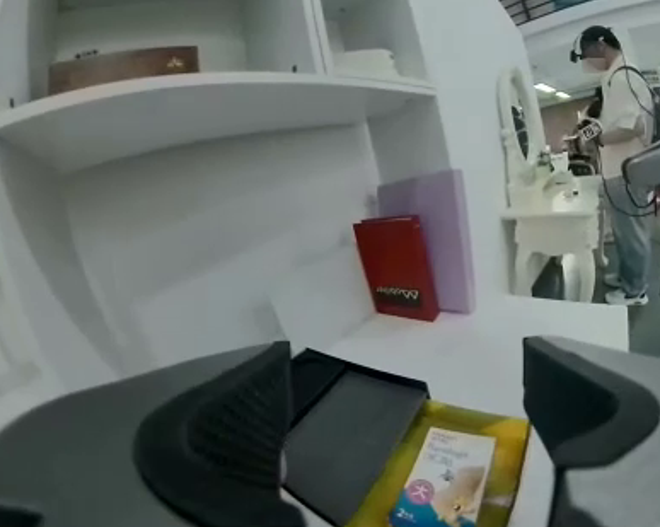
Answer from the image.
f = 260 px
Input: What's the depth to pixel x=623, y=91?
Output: 55.6 cm.
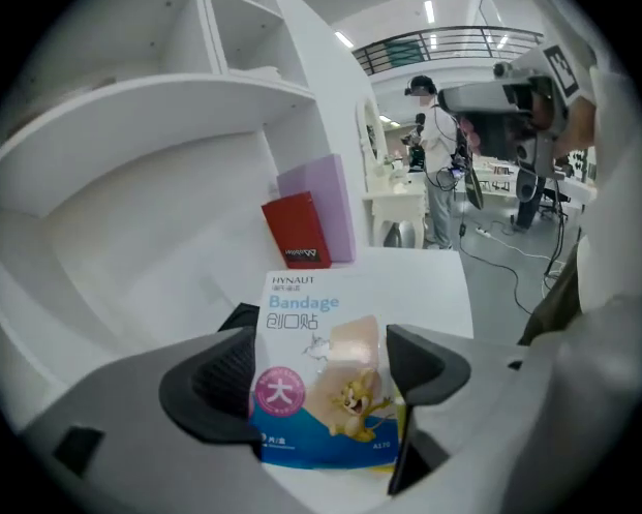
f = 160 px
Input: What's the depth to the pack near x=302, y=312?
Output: 9.7 cm.
